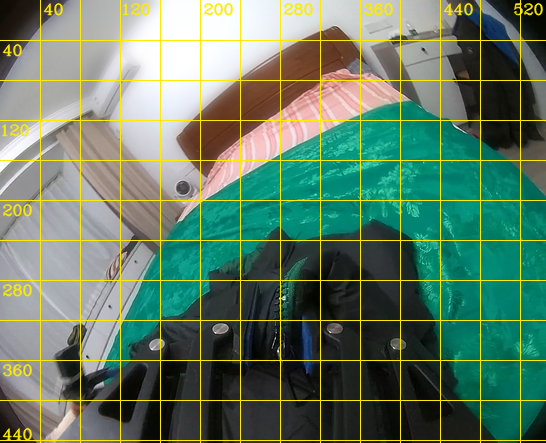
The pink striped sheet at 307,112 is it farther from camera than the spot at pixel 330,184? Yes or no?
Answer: Yes.
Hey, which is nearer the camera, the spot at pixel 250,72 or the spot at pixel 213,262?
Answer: The spot at pixel 213,262.
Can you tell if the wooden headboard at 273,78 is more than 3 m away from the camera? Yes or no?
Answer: No.
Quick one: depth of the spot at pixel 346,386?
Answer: 0.05 m.
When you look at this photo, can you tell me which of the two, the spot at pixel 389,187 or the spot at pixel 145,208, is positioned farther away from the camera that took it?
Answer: The spot at pixel 145,208.
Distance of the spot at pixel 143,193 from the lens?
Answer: 2.15 m.
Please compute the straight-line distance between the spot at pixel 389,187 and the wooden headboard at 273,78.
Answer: 1.50 m.
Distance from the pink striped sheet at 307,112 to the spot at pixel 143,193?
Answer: 2.07 m.
